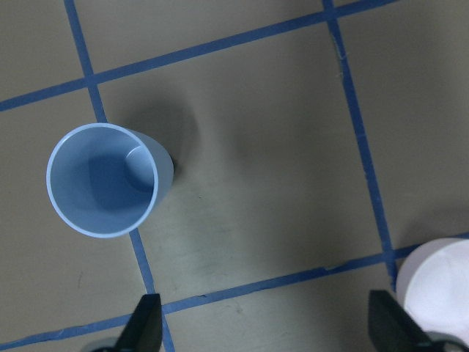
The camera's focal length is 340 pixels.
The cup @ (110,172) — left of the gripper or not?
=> Yes
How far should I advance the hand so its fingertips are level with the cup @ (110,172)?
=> 6.4 in
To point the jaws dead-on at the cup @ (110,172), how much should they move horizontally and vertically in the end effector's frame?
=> Left: 5.2 in; up: 1.7 in
